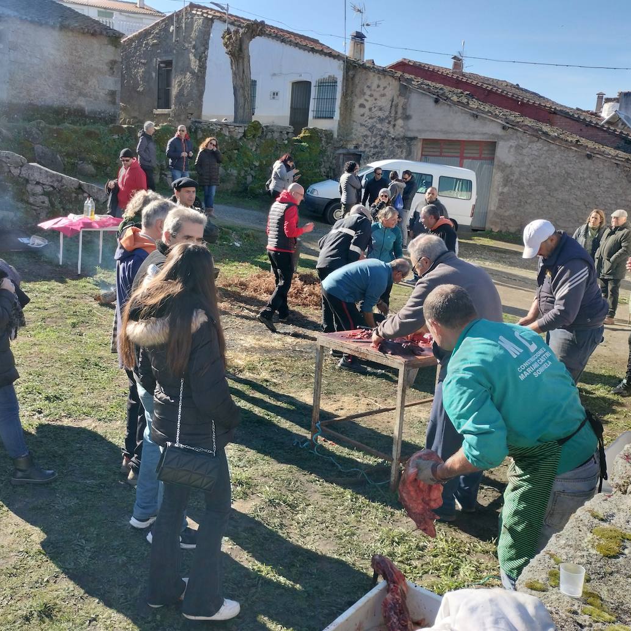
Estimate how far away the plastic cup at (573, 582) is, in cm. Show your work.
Edges: (572, 562), (572, 597)
Physical size: about 10.8 cm
Size in pixels = 597 - 562 = 35 px
Focal length: about 640 px
Depth = focal length * physical size / size in pixels = 640 * 10.8 / 35 = 197.5 cm
